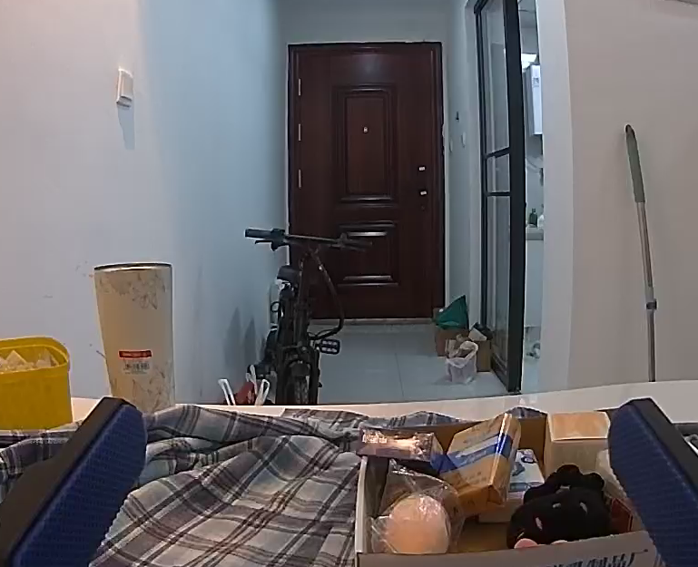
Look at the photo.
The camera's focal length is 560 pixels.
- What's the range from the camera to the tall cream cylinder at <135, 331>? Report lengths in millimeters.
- It's roughly 512 mm from the lens.
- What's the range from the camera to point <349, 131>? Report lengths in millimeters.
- It's roughly 4157 mm from the lens.
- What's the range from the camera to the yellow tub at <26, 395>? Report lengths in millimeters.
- It's roughly 439 mm from the lens.
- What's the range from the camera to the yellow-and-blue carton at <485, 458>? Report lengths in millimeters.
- It's roughly 359 mm from the lens.
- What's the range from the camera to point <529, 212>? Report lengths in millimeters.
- It's roughly 2569 mm from the lens.
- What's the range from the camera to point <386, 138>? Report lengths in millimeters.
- It's roughly 4158 mm from the lens.
